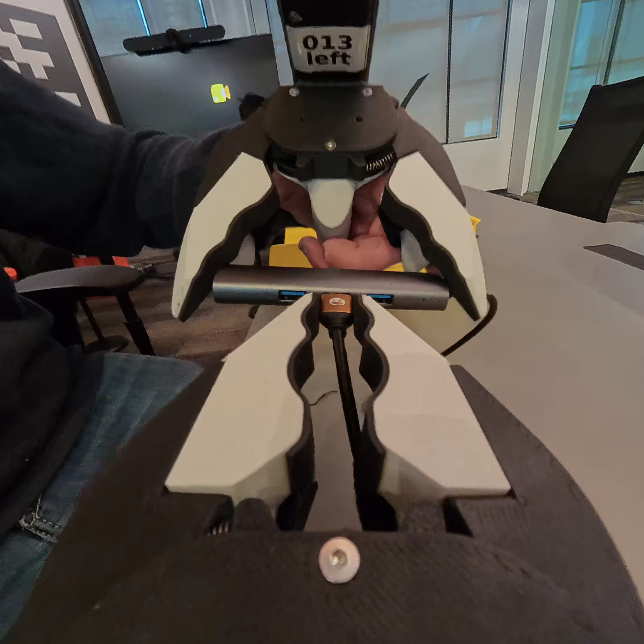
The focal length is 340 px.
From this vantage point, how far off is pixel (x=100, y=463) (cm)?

Estimated at 32.7 cm.

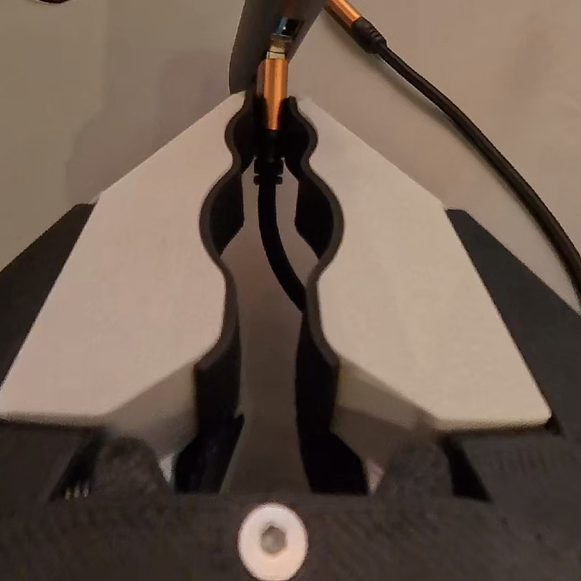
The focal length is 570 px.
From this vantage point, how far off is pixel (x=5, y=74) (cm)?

Estimated at 21.7 cm.

